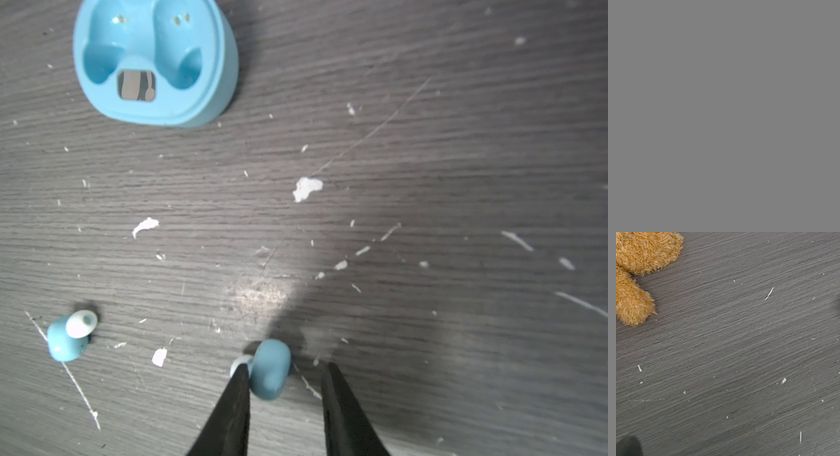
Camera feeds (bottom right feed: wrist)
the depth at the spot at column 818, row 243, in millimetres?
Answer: 389 mm
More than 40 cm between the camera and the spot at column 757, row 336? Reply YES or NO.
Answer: NO
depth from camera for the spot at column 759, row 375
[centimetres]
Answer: 32.5 cm
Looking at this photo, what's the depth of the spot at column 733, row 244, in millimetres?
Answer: 421 mm
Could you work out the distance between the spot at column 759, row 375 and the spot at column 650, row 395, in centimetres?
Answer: 12.9 cm
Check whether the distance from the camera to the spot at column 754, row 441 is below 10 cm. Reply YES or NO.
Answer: NO
